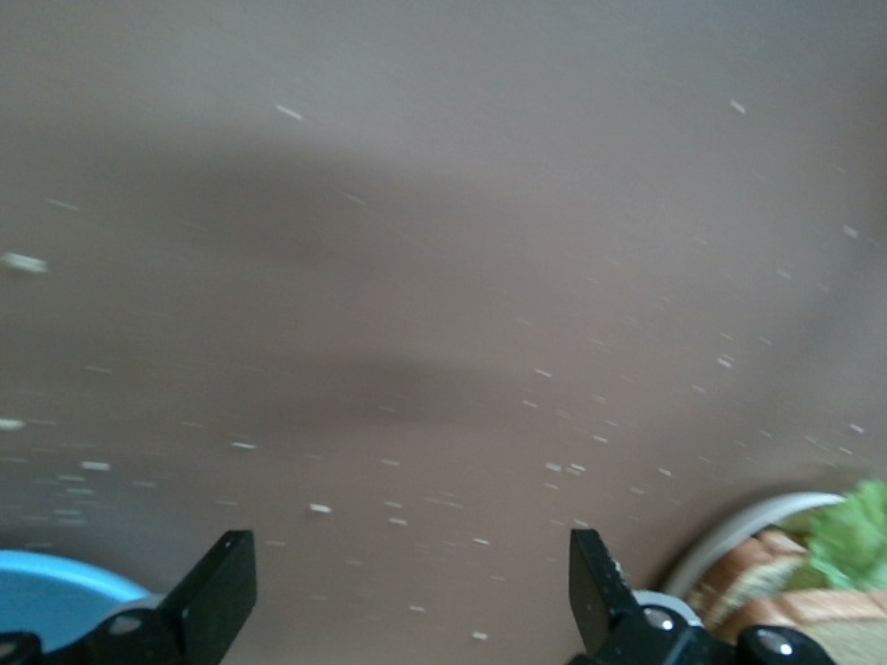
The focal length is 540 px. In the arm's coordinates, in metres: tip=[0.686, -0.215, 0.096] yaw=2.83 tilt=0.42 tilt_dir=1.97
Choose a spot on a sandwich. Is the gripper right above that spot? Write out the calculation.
Sandwich: at (775, 581)
Spot straight below the gripper: (364, 386)
Offset right in the picture ≈ 0.240 m
Offset up in the picture ≈ -0.155 m
Picture right, in the arm's axes = (cos(yaw), sin(yaw)) = (cos(2.83), sin(2.83)) = (-0.952, 0.307)
Picture up, in the arm's axes = (-sin(yaw), cos(yaw)) = (-0.307, -0.952)
Move = offset right × picture right + offset up × picture up = 0.240 × (-0.952, 0.307) + (-0.155) × (-0.307, -0.952) = (-0.181, 0.221) m
Target = tip + move = (0.686, -0.215) + (-0.181, 0.221) = (0.505, 0.006) m
Distance to move = √((-0.181)² + 0.221²) = 0.286 m
Lined up (within 0.02 m)? 0.286 ≥ 0.02, so no
